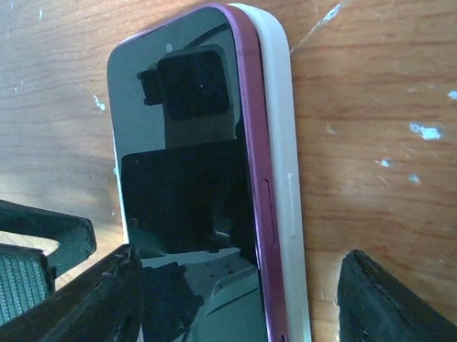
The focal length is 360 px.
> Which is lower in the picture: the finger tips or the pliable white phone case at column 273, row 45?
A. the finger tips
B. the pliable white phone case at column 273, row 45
A
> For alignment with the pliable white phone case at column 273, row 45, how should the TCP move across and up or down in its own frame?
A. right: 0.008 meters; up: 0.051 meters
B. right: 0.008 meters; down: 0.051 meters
A
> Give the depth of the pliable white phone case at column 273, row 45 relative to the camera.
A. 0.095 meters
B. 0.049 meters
A
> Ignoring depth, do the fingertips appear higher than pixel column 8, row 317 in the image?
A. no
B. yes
B
